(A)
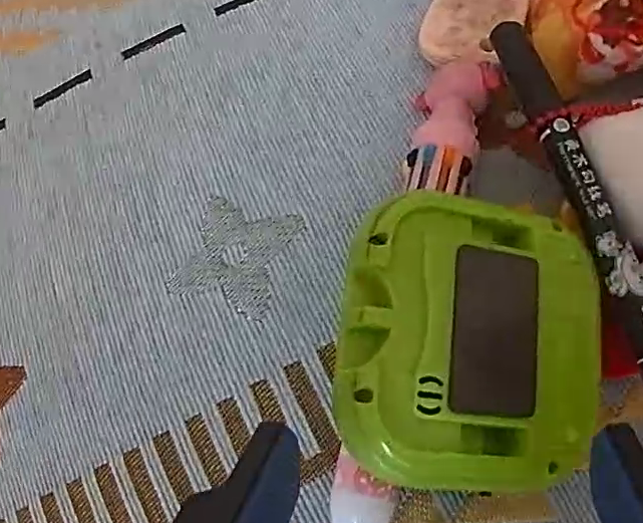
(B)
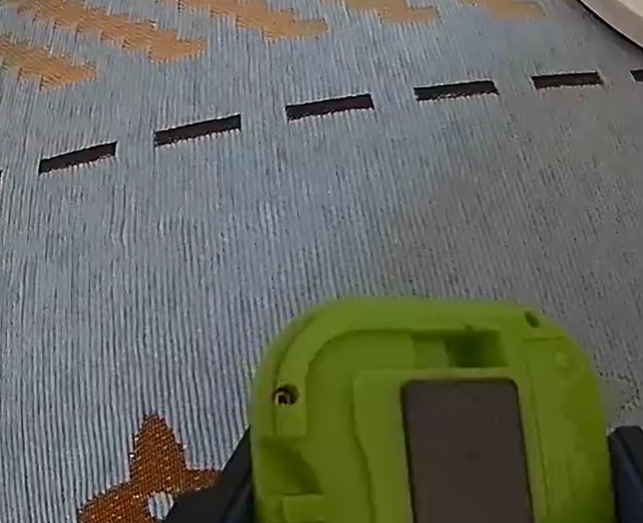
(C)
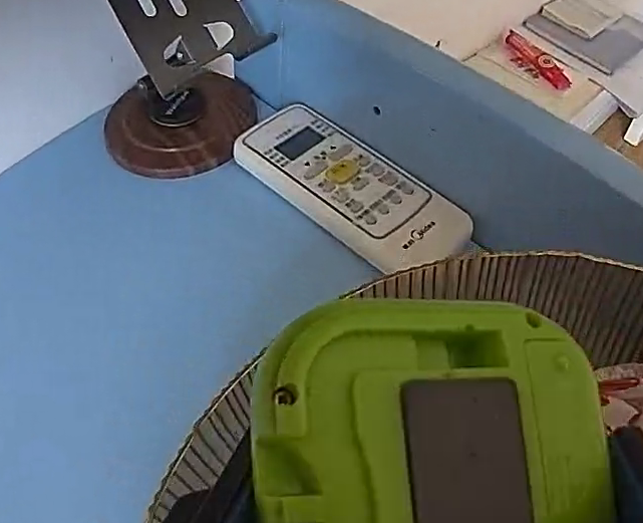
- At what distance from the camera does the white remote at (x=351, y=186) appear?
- The white remote at (x=351, y=186) sits about 311 millimetres away.
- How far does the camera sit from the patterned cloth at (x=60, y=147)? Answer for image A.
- Maybe 212 millimetres.
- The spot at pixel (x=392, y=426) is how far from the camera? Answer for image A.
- Somewhere near 124 millimetres.
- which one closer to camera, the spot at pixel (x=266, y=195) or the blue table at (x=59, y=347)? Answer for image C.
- That's the blue table at (x=59, y=347).
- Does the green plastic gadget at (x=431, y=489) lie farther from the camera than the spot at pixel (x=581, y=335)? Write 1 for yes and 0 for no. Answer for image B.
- 0
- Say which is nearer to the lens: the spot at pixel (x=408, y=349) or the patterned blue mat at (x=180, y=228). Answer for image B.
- The spot at pixel (x=408, y=349) is nearer.
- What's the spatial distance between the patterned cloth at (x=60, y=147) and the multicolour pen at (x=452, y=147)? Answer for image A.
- It's about 141 millimetres.
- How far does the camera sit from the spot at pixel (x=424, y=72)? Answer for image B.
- Maybe 190 millimetres.
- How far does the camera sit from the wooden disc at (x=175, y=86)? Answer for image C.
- 292 millimetres.
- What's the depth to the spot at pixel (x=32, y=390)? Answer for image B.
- Estimated at 148 millimetres.
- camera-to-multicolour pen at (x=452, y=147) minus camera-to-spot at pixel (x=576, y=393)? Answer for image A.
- 40 millimetres, approximately.
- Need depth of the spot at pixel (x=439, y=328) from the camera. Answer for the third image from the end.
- 131 millimetres or so.
